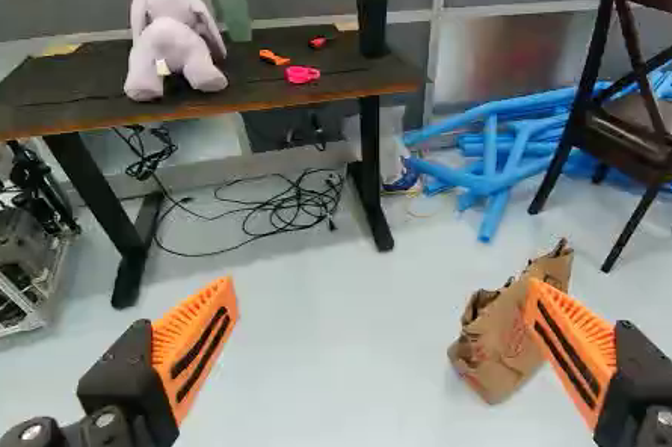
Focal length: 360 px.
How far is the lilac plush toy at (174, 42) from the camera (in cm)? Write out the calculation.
Physical span ≈ 22.4 cm
Opposite edges: (131, 44), (223, 40)
Span in the image = √((223 − 131)² + (44 − 40)²) = 92 px
Distance = focal length × physical span / span in the image = 360 × 22.4 / 92 = 87.7 cm
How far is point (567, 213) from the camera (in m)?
1.55
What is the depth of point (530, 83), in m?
1.83
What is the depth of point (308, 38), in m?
1.21
